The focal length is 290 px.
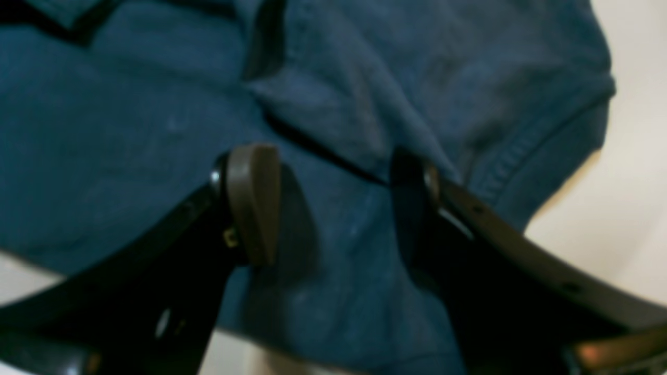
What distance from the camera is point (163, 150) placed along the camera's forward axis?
0.381 feet

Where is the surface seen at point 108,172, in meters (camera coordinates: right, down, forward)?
(-0.091, -0.006, 0.114)

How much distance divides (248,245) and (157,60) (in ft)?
0.302

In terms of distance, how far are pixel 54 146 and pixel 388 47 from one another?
0.467 ft

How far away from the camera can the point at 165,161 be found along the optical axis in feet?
0.380

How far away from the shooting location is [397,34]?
0.396 feet

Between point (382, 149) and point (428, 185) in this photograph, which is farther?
point (382, 149)

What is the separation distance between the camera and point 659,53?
13.2cm

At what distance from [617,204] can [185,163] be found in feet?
0.614

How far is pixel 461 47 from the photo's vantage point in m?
0.124

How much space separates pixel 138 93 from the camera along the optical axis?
11.8cm

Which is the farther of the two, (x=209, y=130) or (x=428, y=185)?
(x=209, y=130)

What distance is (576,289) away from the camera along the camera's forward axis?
5.0cm

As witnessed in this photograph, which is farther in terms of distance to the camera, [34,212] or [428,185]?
[34,212]

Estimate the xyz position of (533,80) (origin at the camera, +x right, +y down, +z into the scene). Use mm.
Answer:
(85, -46, 121)

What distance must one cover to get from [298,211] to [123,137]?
3.05 inches

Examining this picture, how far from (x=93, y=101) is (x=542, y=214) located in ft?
0.624

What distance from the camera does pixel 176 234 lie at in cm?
6.7

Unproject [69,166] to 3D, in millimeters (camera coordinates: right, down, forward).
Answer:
(-106, -8, 113)

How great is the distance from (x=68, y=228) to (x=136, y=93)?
0.195ft

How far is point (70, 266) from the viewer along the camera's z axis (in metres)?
0.107
